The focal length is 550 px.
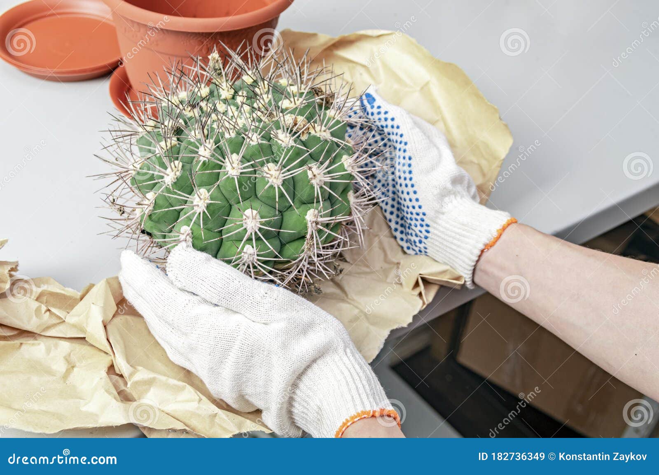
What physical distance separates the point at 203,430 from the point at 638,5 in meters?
0.98

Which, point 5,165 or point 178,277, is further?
point 5,165

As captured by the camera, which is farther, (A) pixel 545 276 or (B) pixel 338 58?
(B) pixel 338 58

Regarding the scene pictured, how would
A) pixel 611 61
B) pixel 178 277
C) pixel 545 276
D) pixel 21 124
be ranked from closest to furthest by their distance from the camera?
pixel 178 277 → pixel 545 276 → pixel 21 124 → pixel 611 61

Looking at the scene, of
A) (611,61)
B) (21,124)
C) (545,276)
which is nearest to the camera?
(545,276)

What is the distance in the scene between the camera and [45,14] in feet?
2.72

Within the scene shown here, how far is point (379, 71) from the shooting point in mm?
733

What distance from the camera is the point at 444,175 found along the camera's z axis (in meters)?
0.63

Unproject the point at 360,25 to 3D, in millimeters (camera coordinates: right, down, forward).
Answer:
(49, -336, 870)

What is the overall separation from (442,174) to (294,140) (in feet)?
0.70

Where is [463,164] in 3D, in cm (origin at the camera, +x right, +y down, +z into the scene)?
(17, -9, 71)

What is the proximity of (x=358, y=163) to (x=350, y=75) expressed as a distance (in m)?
0.26

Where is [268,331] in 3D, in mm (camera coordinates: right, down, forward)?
(-54, 83, 484)

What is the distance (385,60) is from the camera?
73 cm

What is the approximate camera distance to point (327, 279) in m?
0.62

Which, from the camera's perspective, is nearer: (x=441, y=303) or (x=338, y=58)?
(x=441, y=303)

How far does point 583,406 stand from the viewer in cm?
79

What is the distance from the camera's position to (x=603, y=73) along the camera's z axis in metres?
0.83

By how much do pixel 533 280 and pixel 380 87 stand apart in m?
0.32

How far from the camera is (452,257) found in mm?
633

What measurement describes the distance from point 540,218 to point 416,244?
0.53 feet

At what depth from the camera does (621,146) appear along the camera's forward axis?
2.45 feet

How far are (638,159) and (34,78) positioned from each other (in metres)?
0.83
